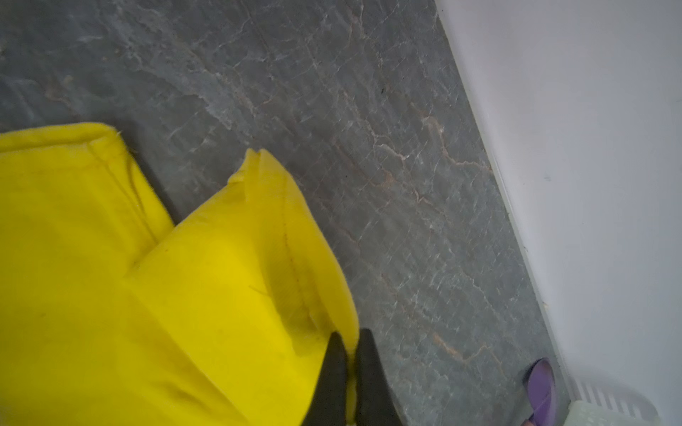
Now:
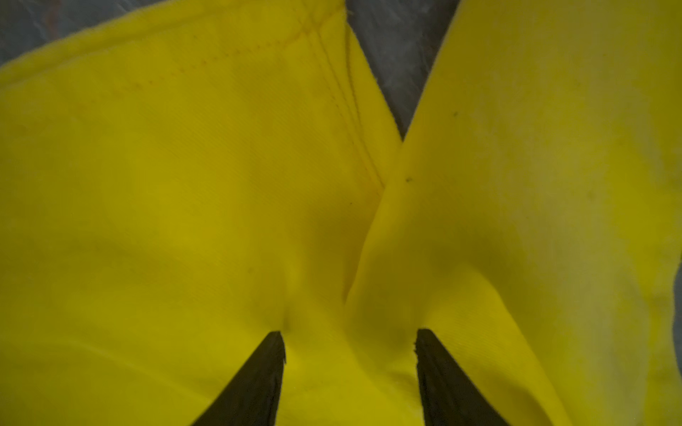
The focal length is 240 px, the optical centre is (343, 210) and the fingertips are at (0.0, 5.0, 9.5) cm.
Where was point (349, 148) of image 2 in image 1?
[134, 229]
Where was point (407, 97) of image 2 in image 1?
[181, 195]
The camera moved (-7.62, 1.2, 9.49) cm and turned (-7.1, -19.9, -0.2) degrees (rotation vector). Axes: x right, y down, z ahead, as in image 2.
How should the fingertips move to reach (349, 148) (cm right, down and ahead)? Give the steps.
In image 1: (134, 229)
Lens distortion: small
Without the rotation = (134, 229) rotated by (7.1, 19.9, 0.2) degrees = (250, 198)
Parallax in x = 250 - 349 = -99 px
Pixels from centre = 250 - 343 = -93 px
Depth = (focal length * move right - pixels from centre * move ahead) / parallax = (240 * (-7.62) - (-93) * 9.49) / (-99) = (-1828.8 - (-882.57)) / (-99) = -946.23 / (-99) = 9.6 cm
Right of the camera ≈ 0.2 cm
Down from the camera ≈ -2.3 cm
Offset = (right, down, depth) - fingertips = (0.2, -2.3, 9.6) - (0.0, 5.0, 9.5) = (0.2, -7.3, 0.1) cm
Between the fingers? no
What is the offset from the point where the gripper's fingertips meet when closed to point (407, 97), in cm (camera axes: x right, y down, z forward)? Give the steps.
In image 1: (181, 195)
Lens distortion: small
Without the rotation = (181, 195) rotated by (7.1, 19.9, 0.2) degrees = (281, 169)
Parallax in x = 281 - 407 = -126 px
Pixels from centre = 281 - 343 = -62 px
Depth = (focal length * move right - pixels from centre * move ahead) / parallax = (240 * (-7.62) - (-62) * 9.49) / (-126) = (-1828.8 - (-588.38)) / (-126) = -1240.42 / (-126) = 9.8 cm
Right of the camera ≈ 2.6 cm
Down from the camera ≈ -4.3 cm
Offset = (right, down, depth) - fingertips = (2.6, -4.3, 9.8) - (0.0, 5.0, 9.5) = (2.6, -9.3, 0.3) cm
Between the fingers? no
